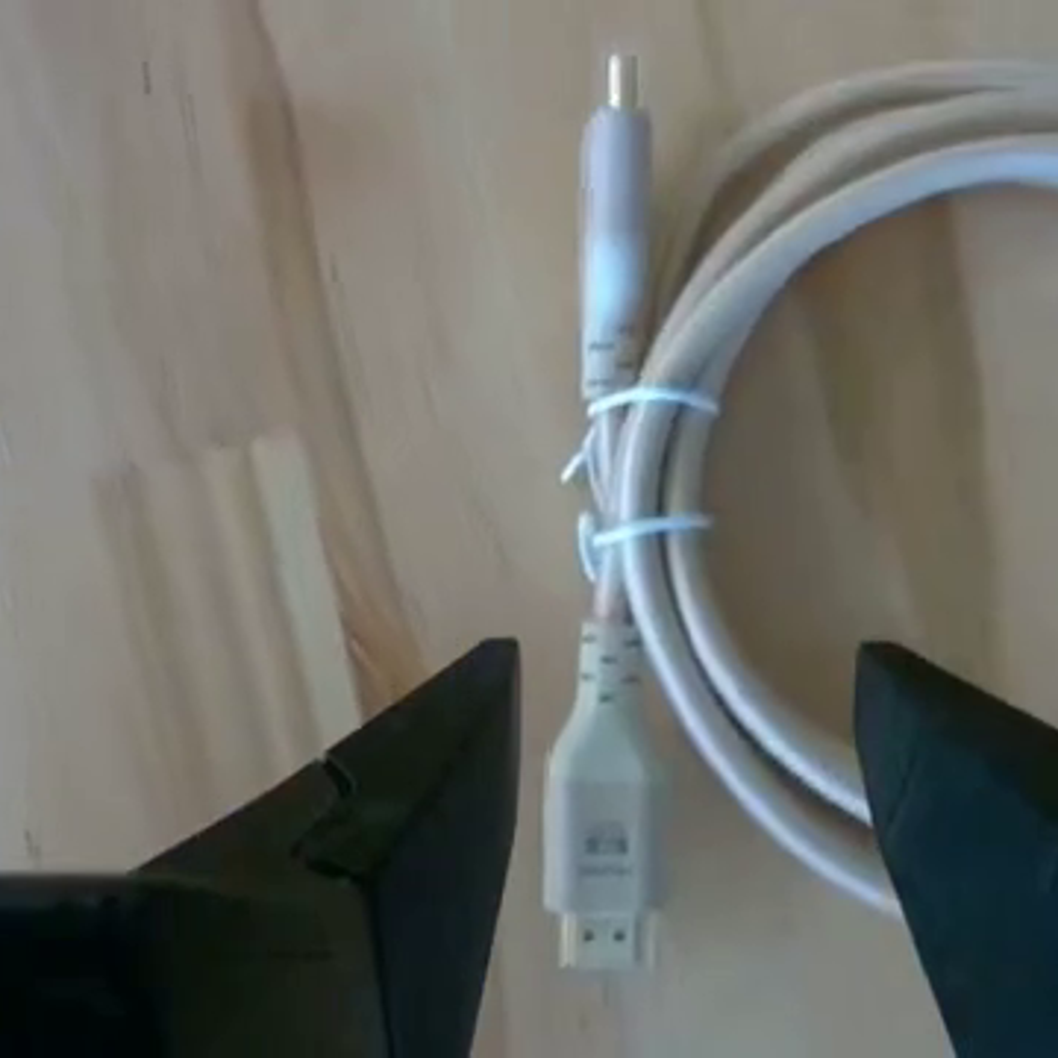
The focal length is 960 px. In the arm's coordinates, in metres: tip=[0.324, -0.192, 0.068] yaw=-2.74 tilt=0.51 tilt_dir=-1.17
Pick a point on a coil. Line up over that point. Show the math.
Coil: pixel (1038, 468)
Going straight down, the gripper lands at: (669, 701)
Error right in the picture ≈ 0.070 m
Error up in the picture ≈ 0.041 m
Picture right, in the arm's axes = (cos(yaw), sin(yaw)) = (cos(-2.74), sin(-2.74)) = (-0.920, -0.391)
Picture up, in the arm's axes = (-sin(yaw), cos(yaw)) = (0.391, -0.920)
Move = error right × picture right + error up × picture up = 0.070 × (-0.920, -0.391) + 0.041 × (0.391, -0.920) = (-0.048, -0.065) m
New position = tip + move = (0.324, -0.192) + (-0.048, -0.065) = (0.276, -0.257) m
Distance to move = √((-0.048)² + (-0.065)²) = 0.081 m
Already lined up (within 0.02 m)? 0.081 ≥ 0.02, so no
